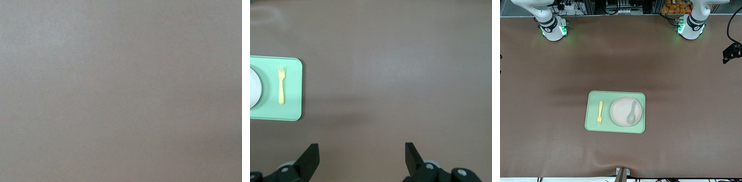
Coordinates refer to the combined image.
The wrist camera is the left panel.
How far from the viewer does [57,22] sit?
24.03 inches

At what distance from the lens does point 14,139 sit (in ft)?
2.079

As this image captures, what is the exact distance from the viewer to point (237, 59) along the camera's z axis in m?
0.595

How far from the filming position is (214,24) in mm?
593

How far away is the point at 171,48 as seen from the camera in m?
0.602

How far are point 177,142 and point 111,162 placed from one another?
12.2cm

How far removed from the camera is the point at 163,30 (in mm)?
600

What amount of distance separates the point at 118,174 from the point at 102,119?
0.103 m

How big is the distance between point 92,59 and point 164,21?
137mm

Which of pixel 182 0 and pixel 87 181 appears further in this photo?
pixel 87 181

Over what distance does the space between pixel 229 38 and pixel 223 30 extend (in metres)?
0.018

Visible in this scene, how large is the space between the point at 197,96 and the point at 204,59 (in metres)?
0.064

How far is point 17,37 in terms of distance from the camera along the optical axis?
617 mm

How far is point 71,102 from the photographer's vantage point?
2.037ft

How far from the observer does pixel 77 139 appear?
2.055 ft

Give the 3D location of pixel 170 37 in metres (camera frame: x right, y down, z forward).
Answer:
(0.083, -0.089, 0.600)

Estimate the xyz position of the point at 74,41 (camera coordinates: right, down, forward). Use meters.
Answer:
(-0.078, -0.083, 0.611)

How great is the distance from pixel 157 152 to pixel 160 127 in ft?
0.147

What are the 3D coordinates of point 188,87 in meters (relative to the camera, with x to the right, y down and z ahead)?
(0.116, -0.006, 0.605)
